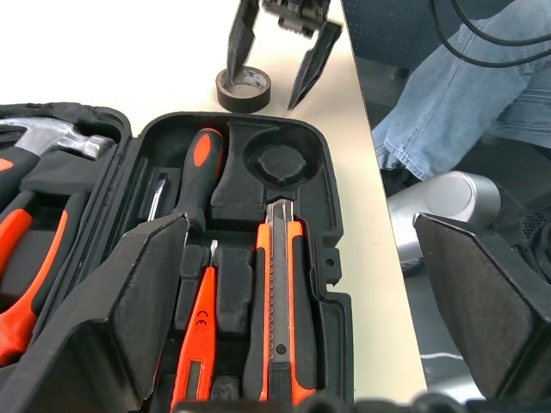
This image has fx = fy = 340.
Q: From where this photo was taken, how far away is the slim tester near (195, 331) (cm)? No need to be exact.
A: The depth is 18 centimeters.
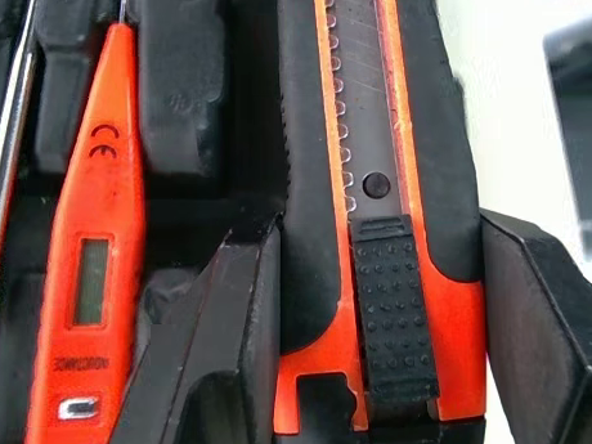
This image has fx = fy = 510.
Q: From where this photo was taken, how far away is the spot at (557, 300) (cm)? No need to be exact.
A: The depth is 7 centimeters.
